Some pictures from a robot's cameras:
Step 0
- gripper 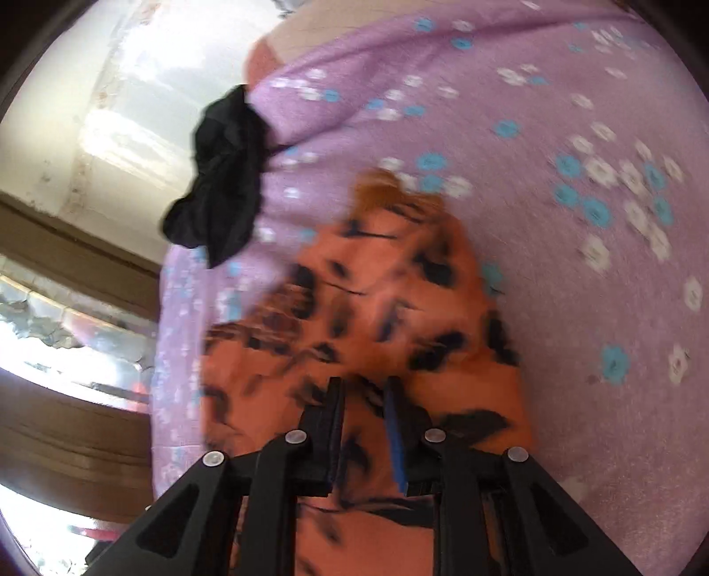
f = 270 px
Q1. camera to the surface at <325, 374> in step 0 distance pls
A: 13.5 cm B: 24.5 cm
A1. A

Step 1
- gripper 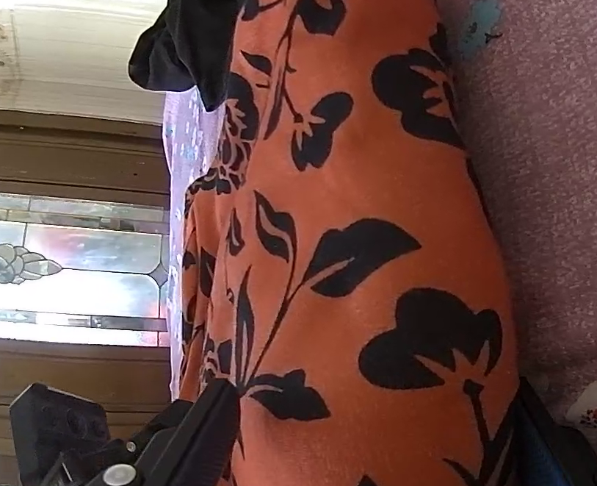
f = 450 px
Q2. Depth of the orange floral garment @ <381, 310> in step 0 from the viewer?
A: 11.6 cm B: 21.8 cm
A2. A

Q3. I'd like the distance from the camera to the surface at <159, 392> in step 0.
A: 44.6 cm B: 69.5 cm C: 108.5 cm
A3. A

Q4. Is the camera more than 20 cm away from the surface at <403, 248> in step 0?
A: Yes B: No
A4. B

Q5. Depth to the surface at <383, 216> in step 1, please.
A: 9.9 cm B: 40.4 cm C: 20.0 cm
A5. A

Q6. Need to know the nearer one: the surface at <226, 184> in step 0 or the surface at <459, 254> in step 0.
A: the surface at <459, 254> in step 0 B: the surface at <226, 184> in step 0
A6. A

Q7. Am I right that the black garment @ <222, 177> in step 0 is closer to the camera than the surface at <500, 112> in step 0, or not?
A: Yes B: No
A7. B

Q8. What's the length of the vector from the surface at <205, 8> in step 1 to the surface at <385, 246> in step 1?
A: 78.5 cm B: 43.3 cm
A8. B

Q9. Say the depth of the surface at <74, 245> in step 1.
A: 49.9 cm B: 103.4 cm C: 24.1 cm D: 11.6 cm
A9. B

